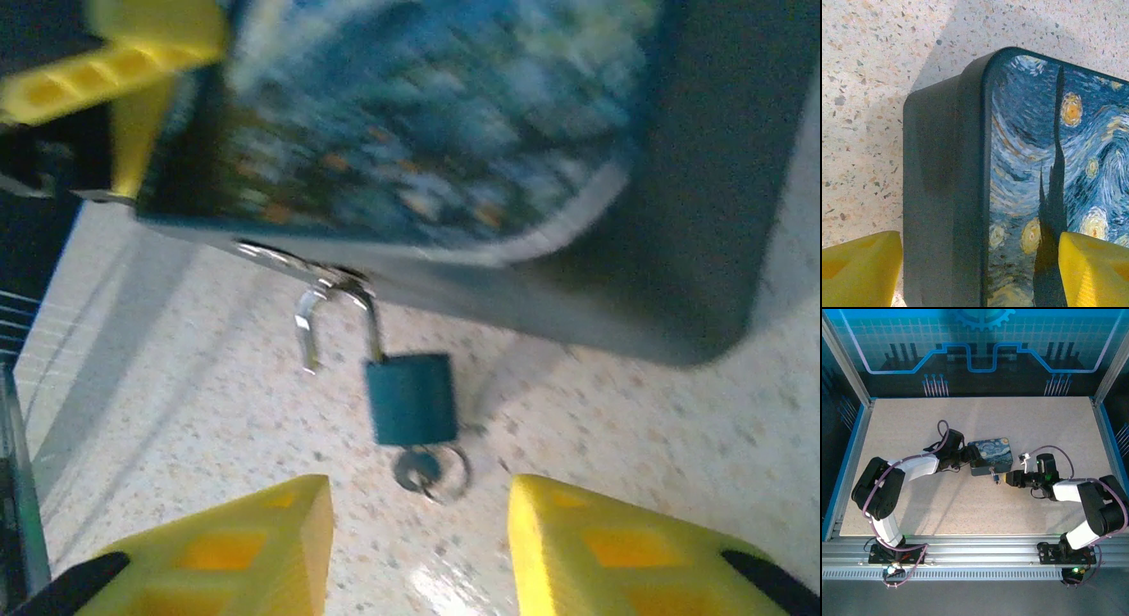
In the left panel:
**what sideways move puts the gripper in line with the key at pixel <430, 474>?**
right: 0.4 cm

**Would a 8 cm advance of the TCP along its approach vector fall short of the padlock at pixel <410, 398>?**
no

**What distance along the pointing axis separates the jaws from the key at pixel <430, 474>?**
4.3 cm

